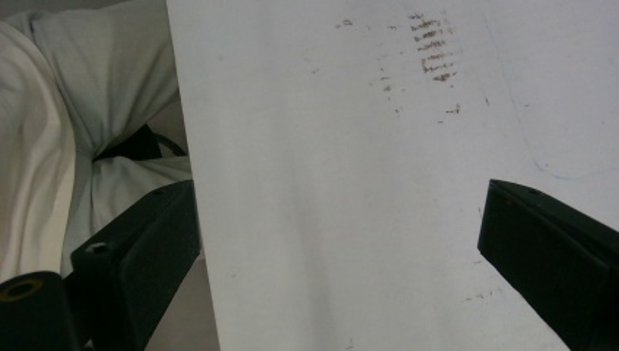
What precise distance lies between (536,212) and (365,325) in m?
0.21

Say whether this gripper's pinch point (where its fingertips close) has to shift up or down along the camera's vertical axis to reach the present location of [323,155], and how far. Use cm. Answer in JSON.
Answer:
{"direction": "up", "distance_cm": 2.3}

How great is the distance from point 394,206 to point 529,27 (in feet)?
0.75

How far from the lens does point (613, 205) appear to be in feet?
0.94

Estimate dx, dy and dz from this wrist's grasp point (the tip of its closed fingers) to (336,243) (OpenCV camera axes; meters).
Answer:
(0.014, 0.051, 0.154)

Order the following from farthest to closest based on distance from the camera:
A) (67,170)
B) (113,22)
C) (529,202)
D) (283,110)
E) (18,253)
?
(113,22)
(67,170)
(18,253)
(283,110)
(529,202)

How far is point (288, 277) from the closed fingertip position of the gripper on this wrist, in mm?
168

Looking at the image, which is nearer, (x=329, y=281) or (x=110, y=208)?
(x=329, y=281)

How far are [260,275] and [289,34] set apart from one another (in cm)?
21.7

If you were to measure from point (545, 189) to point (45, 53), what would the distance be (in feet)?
1.86

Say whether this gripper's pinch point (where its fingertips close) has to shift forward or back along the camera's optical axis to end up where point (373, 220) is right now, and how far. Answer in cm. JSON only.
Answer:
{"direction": "forward", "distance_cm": 15.9}

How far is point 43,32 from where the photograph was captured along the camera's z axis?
1.290ft

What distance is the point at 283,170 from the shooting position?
27.4 cm

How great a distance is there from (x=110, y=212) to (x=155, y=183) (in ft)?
0.19

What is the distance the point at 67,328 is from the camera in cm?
5.0

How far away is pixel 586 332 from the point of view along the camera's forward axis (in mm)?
63

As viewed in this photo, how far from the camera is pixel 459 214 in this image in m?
0.28

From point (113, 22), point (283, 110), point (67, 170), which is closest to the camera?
point (283, 110)

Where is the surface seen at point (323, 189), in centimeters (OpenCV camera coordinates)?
(1.2, 1.2, 27.3)

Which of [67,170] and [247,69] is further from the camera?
[67,170]

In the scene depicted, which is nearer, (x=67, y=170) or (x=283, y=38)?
(x=283, y=38)

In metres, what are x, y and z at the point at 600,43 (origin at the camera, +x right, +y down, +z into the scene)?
(0.289, -0.131, 0.313)

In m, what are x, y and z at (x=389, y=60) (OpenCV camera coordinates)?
(0.075, -0.107, 0.296)

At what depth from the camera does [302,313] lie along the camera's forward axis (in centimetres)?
25.5

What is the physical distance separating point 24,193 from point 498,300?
467 mm

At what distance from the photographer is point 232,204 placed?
0.27 m

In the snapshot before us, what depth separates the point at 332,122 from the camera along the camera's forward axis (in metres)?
0.28
